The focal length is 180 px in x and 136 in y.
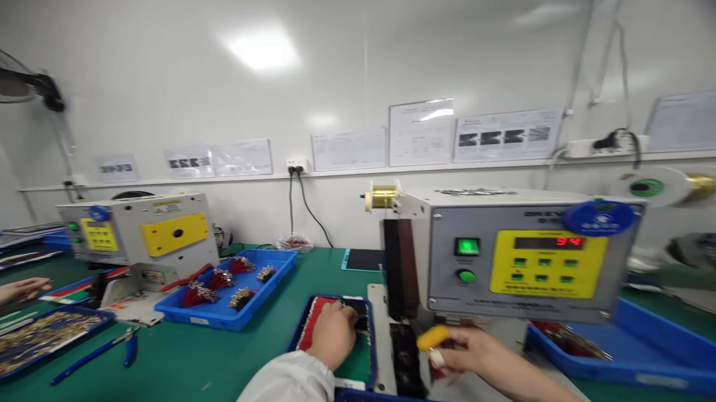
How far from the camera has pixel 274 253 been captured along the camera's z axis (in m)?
0.709

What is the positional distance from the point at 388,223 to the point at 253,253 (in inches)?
25.98

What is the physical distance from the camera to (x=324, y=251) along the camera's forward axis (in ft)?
2.802

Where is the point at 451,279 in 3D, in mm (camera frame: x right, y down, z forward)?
(112, 130, 257)

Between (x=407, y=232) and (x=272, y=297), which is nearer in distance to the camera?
(x=407, y=232)

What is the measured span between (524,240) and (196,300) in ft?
2.343

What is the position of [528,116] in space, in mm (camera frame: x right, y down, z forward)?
(557, -378, 733)

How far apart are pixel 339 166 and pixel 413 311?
0.656 meters

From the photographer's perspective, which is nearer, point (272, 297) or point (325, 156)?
point (272, 297)

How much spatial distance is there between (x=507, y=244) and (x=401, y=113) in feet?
2.226

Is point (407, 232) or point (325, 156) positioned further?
point (325, 156)

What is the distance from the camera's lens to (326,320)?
14.15 inches

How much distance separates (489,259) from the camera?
0.250m

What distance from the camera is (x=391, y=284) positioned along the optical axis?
1.007 ft

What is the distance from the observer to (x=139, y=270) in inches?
17.94

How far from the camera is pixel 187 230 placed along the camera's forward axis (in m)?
0.450

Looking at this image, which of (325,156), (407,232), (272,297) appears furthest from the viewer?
(325,156)

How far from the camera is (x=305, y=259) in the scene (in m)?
0.736

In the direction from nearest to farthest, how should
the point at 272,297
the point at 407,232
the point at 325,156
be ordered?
the point at 407,232
the point at 272,297
the point at 325,156

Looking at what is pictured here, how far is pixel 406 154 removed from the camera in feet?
2.473

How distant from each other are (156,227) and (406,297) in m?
0.593

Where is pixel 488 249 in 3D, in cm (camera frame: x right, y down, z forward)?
(14.7, 7.5, 24.7)

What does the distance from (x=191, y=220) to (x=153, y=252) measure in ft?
0.435
